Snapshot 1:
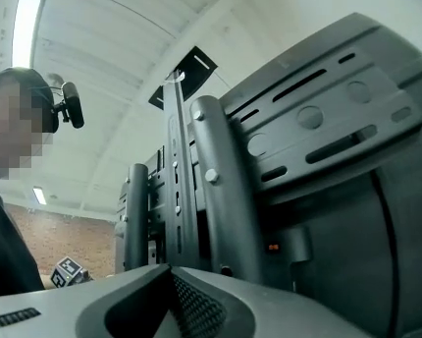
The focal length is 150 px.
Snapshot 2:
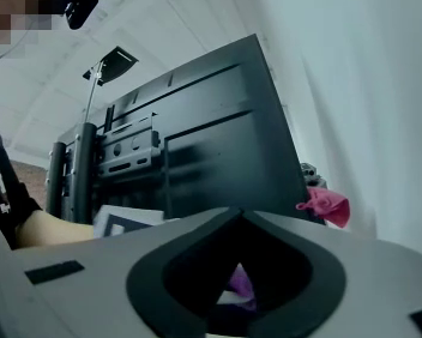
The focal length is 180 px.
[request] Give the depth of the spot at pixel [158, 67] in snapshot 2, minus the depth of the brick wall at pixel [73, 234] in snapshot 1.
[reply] -62.3 centimetres
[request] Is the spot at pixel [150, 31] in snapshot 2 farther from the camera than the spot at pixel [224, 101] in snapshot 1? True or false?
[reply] true
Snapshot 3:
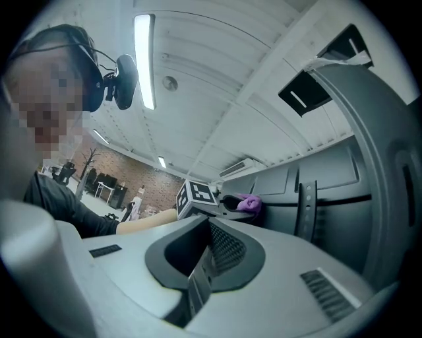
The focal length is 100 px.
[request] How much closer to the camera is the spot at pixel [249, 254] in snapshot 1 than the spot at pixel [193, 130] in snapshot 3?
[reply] 192.6 centimetres
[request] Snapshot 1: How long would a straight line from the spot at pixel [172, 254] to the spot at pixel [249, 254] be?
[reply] 13.5 centimetres
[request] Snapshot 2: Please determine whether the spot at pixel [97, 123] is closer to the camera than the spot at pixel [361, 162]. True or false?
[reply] false
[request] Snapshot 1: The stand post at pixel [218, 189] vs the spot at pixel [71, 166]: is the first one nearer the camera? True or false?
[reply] true
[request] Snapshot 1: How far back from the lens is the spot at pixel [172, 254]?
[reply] 20.2 centimetres
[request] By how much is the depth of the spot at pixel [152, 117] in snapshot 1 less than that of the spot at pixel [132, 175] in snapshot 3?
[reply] 197.0 centimetres
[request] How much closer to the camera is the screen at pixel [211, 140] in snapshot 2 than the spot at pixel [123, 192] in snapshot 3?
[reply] 302.1 centimetres
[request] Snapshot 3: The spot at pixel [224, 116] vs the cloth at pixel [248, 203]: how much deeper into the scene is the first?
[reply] 121.2 centimetres
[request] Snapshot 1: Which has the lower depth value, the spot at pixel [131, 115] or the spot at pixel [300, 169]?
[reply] the spot at pixel [300, 169]
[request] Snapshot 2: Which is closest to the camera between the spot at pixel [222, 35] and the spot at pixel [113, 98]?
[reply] the spot at pixel [222, 35]
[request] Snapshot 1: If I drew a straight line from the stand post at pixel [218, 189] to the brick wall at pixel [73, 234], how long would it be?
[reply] 470.6 centimetres
